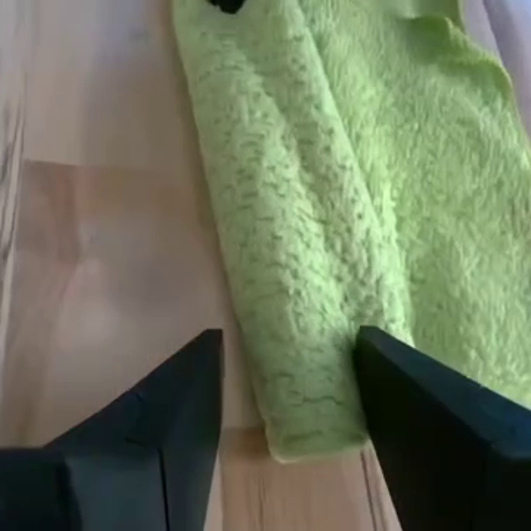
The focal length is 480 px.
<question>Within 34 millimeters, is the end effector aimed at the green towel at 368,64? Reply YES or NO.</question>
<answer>NO</answer>
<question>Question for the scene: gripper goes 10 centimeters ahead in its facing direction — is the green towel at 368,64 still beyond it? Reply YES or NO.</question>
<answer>NO</answer>
